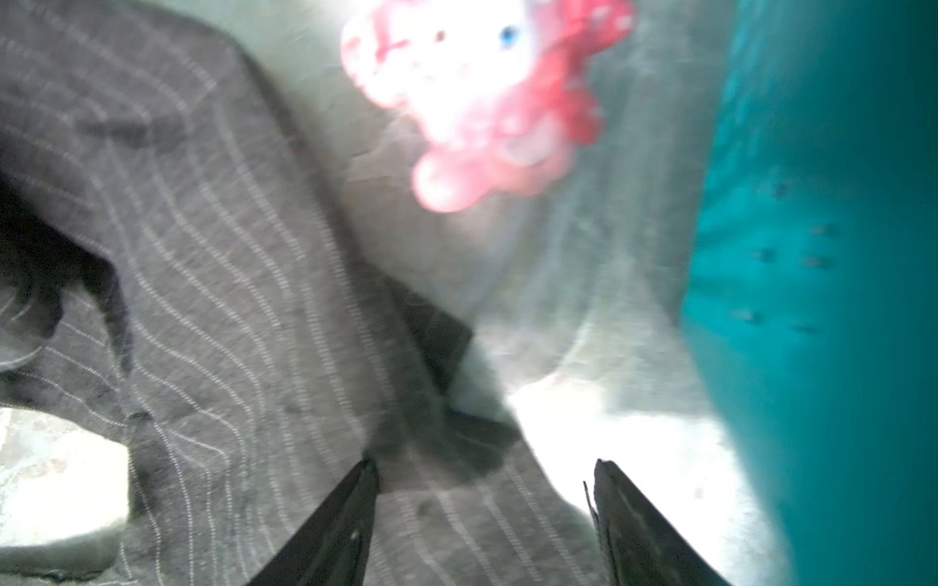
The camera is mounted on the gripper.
The gripper's vertical error to the small pink toy, expressed in its own frame, is 9.6 centimeters up.
The left/right gap between the gripper fingers and the cloth seen at 223,408 measures 9.2 centimeters left.
The remaining forward travel before the fingers are even with the small pink toy is 2.2 centimeters.
Measured along the approach axis, the fingertips are short of the cloth seen at 223,408 by 2.8 centimeters.
